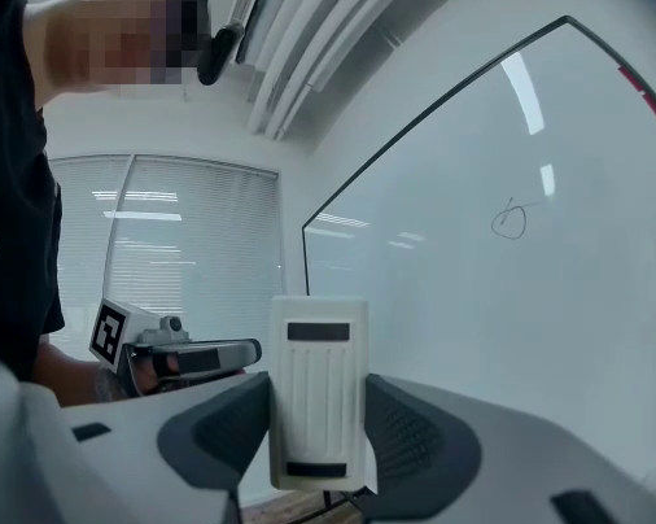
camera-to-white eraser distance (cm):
9
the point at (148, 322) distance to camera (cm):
16
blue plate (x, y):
no blue plate visible
